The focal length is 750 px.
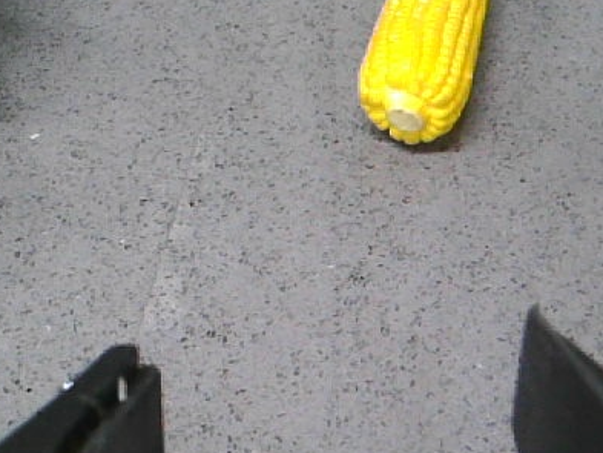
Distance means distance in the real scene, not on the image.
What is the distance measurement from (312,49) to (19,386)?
0.722 feet

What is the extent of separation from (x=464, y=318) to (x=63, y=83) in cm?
23.6

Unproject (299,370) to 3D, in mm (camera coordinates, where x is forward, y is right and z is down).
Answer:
(296, -1, 56)

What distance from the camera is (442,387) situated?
0.29 meters

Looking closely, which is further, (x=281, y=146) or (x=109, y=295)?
(x=281, y=146)

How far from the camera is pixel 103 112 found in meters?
0.38

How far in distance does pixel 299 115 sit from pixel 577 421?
11.68 inches

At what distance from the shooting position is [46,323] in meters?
0.31

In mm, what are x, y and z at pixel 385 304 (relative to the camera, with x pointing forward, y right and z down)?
(312, 35, 32)

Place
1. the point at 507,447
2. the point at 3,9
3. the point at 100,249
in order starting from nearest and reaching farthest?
the point at 507,447
the point at 100,249
the point at 3,9

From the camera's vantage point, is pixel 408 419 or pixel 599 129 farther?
pixel 599 129

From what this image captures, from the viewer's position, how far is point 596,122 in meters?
0.37

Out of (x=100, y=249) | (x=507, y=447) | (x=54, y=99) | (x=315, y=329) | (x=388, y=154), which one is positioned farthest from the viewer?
(x=54, y=99)

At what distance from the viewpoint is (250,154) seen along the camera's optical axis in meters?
0.36

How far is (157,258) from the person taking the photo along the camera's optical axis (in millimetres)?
328

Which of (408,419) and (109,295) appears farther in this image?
(109,295)

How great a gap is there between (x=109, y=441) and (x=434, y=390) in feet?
0.69

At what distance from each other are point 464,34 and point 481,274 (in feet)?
0.38

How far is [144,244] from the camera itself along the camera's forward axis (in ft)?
1.09

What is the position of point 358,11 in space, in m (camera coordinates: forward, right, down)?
(0.421, 0.032, -0.121)

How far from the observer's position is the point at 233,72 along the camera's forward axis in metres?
0.39

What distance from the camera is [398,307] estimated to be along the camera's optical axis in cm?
31.0

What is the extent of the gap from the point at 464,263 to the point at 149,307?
133mm
